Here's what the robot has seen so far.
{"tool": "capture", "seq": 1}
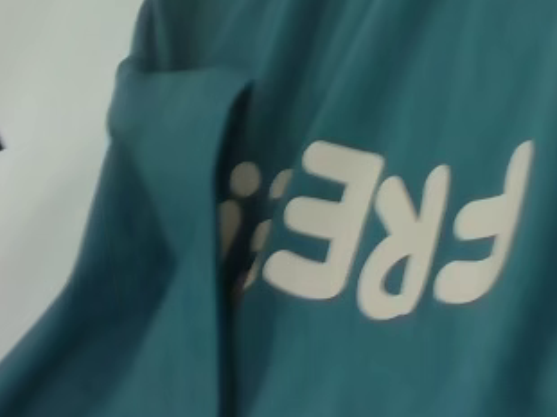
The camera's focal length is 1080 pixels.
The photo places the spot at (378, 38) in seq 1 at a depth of 386 millimeters.
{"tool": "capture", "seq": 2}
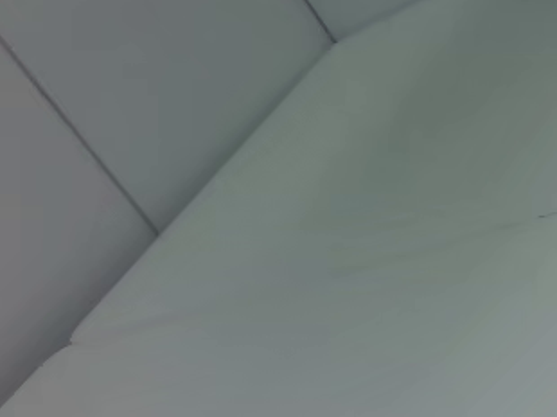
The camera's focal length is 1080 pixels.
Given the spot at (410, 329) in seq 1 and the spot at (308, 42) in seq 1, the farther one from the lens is the spot at (308, 42) in seq 1.
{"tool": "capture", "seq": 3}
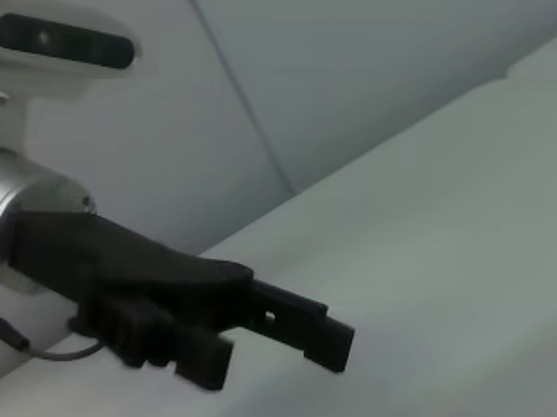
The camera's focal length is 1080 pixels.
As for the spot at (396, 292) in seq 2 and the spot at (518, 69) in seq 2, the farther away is the spot at (518, 69) in seq 2.
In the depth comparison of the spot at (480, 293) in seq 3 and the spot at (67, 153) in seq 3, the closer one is the spot at (480, 293) in seq 3.
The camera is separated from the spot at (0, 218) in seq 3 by 494 millimeters.
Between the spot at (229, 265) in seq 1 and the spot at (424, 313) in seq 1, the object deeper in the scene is the spot at (229, 265) in seq 1.
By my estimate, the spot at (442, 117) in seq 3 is 955 millimeters from the camera.
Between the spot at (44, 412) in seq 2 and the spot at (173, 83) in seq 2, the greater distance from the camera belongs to the spot at (173, 83) in seq 2.
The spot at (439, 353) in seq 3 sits 586 millimeters from the camera.
